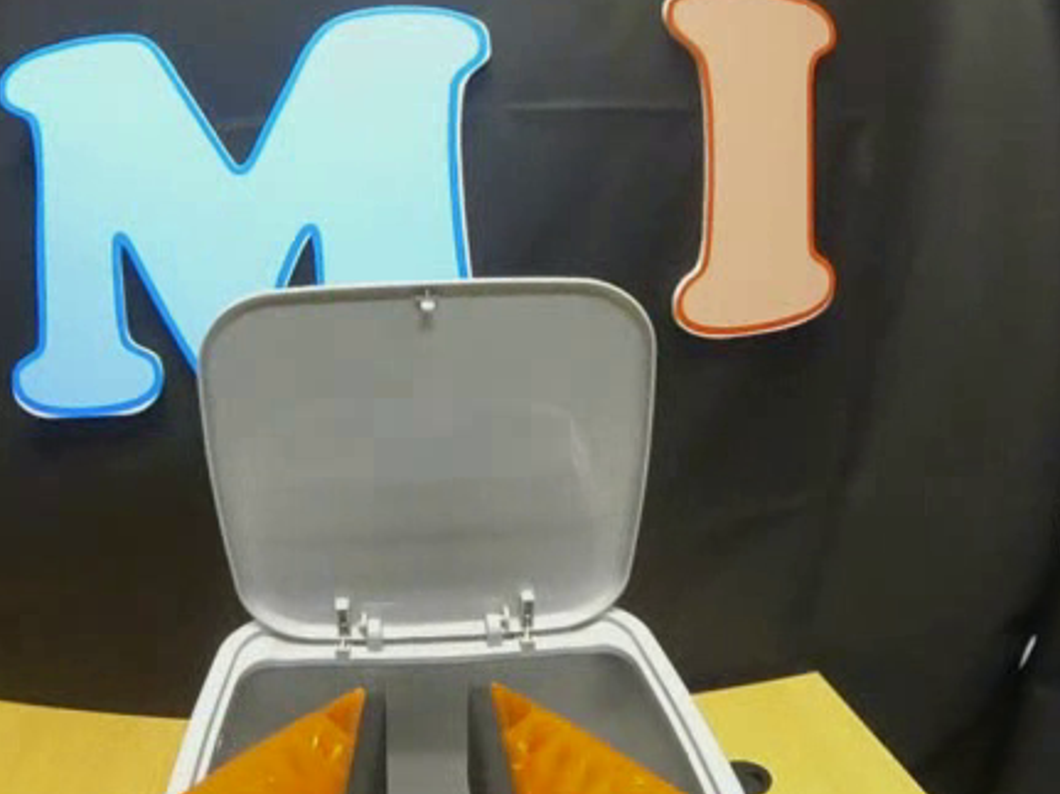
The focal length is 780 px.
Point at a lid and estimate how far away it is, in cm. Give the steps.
Pixel: (429, 409)
Edge pixels: (213, 470), (648, 450)
Size in pixels = √((648 − 213)² + (470 − 450)²) = 435 px
Actual size ≈ 18.9 cm
Distance = focal length × actual size / size in pixels = 780 × 18.9 / 435 = 33.9 cm
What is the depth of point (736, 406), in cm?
57.8
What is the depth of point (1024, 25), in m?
0.475
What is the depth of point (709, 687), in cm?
64.6
